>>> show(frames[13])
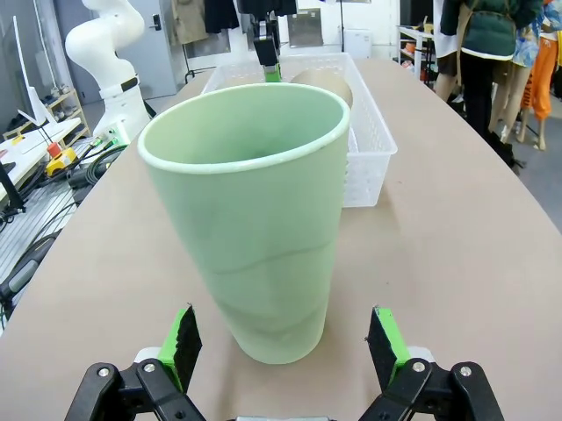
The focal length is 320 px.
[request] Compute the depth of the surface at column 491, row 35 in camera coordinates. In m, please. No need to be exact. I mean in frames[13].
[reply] 1.18 m
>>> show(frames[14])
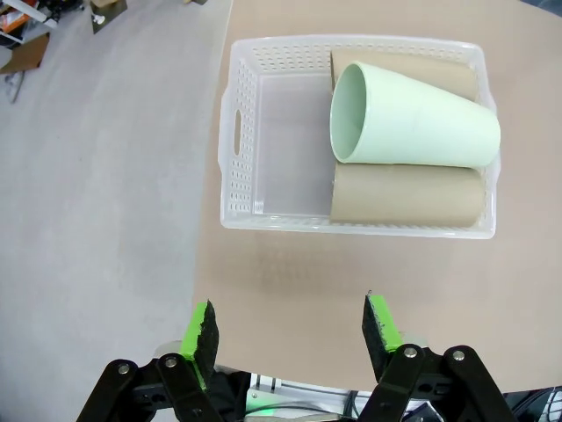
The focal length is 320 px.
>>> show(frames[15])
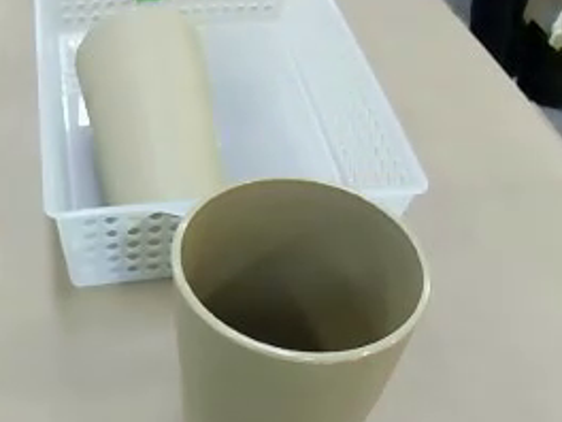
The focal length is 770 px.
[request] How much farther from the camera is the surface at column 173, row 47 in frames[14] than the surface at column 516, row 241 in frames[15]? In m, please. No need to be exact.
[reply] 0.82 m
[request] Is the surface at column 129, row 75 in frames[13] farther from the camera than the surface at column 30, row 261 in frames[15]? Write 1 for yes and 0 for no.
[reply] 1
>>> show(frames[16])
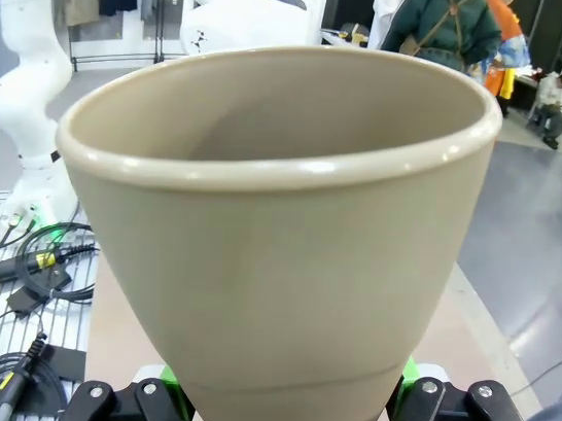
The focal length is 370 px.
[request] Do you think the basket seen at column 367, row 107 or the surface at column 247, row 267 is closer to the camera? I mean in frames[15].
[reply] the surface at column 247, row 267
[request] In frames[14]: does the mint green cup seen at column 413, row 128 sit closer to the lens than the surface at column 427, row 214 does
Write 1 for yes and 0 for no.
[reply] 1
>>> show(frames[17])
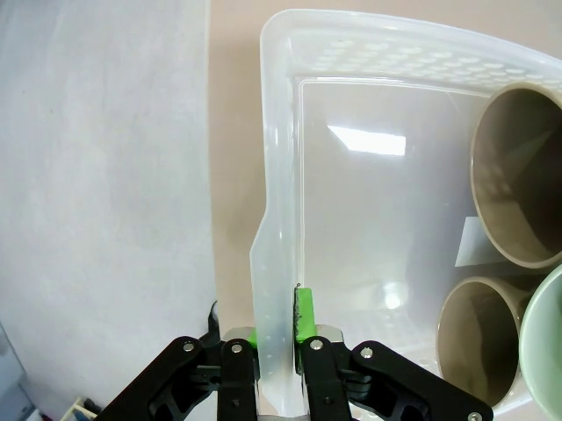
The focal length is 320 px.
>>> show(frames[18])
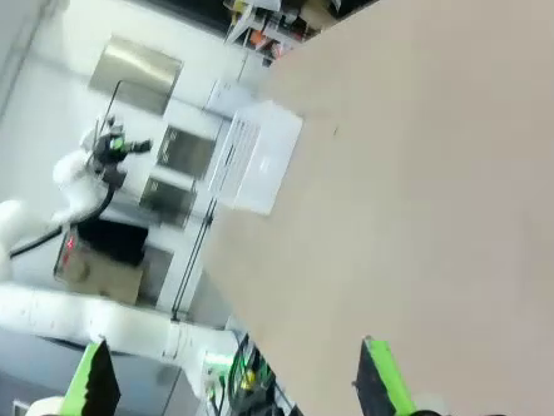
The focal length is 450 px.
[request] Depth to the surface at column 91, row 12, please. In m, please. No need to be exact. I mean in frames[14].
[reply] 1.46 m
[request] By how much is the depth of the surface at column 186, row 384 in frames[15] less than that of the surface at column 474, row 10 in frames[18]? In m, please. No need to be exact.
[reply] 0.17 m
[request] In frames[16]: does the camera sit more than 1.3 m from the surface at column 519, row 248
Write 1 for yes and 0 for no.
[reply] 1
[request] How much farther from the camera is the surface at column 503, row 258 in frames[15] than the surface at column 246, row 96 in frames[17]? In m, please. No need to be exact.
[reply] 0.30 m
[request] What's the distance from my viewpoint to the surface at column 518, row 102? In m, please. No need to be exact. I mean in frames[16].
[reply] 4.47 m
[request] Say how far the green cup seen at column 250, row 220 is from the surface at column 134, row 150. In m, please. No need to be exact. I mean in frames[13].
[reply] 0.47 m
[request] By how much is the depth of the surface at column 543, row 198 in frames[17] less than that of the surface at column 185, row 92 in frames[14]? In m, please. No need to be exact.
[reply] 1.17 m
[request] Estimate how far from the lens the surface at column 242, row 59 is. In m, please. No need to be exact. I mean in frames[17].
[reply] 0.20 m
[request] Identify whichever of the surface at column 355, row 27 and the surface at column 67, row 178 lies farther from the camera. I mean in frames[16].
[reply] the surface at column 355, row 27
